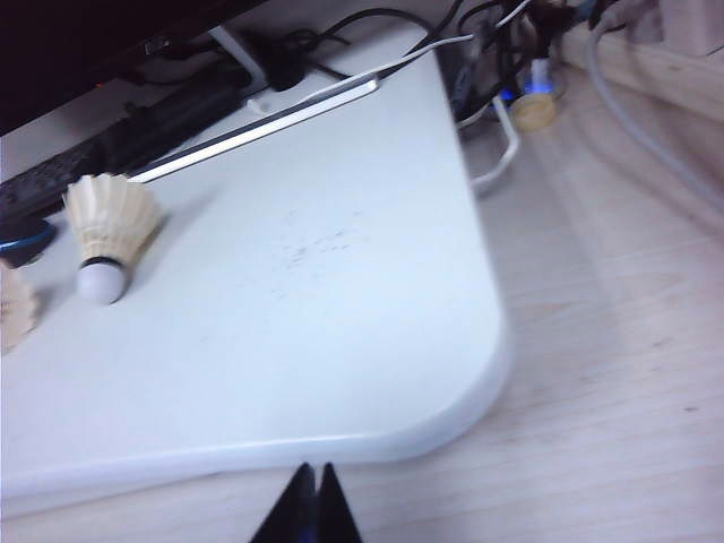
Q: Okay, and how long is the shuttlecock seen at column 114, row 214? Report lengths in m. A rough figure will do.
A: 0.08
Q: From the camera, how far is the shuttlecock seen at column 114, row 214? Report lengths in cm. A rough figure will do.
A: 34
